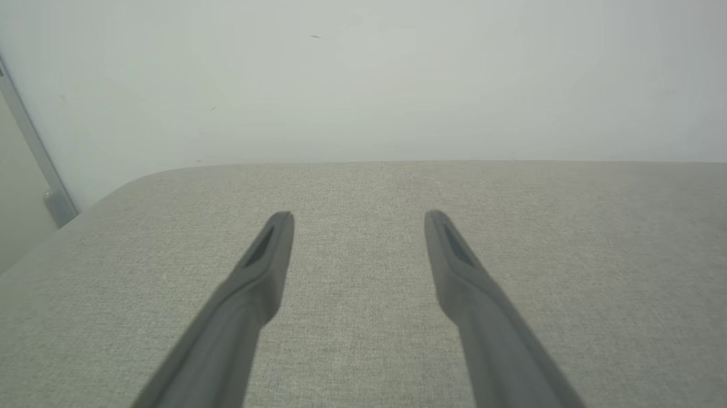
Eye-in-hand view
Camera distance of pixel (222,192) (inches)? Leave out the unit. 16.6
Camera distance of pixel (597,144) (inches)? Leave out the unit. 24.6
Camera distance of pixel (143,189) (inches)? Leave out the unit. 17.9
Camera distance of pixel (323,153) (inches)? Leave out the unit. 26.3
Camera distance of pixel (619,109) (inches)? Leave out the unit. 23.1
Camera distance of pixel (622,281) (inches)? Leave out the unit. 10.0
